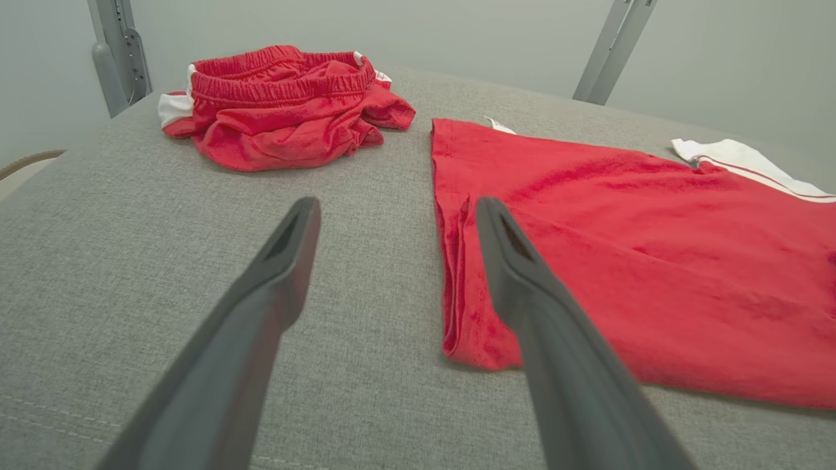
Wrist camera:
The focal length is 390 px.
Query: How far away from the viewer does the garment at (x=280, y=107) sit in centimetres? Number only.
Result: 29
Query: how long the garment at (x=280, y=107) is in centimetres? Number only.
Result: 20
